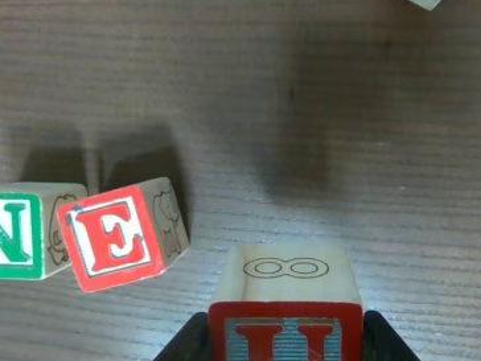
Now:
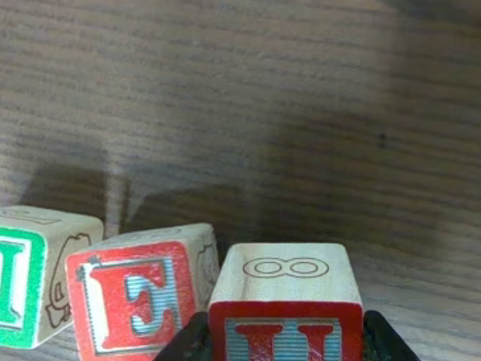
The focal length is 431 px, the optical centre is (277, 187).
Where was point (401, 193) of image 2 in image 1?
[311, 134]
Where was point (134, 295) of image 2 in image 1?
[109, 230]
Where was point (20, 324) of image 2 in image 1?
[31, 262]
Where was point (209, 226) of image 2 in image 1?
[166, 179]
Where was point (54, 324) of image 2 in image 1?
[57, 262]
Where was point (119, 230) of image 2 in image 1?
[99, 191]
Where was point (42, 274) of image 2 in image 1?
[41, 223]
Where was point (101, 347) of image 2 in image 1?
[91, 271]
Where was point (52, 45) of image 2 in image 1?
[25, 53]
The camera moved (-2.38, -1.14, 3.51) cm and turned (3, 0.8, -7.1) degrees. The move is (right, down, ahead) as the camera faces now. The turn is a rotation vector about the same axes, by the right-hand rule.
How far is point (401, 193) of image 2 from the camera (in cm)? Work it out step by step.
In image 1: (311, 134)
Lens distortion: small
Without the rotation = (311, 134) rotated by (-3, -0.8, 7.1) degrees = (310, 161)
Parallax in x = 310 − 401 = -91 px
Pixels from centre = 310 − 277 = 33 px
Depth = (focal length × move right − pixels from centre × move ahead) ÷ parallax = (431 × (-2.38) − 33 × 3.51) ÷ (-91) = (-1025.78 − 115.83) ÷ (-91) = -1141.61 ÷ (-91) = 12.5 cm
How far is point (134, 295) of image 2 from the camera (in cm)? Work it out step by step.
In image 1: (109, 230)
Lens distortion: small
Without the rotation = (109, 230) rotated by (-3, -0.8, 7.1) degrees = (96, 231)
Parallax in y = 231 − 295 = -64 px
Pixels from centre = 231 − 187 = 44 px
Depth = (focal length × move down − pixels from centre × move ahead) ÷ parallax = (431 × (-1.14) − 44 × 3.51) ÷ (-64) = (-491.34 − 154.44) ÷ (-64) = -645.78 ÷ (-64) = 10.1 cm
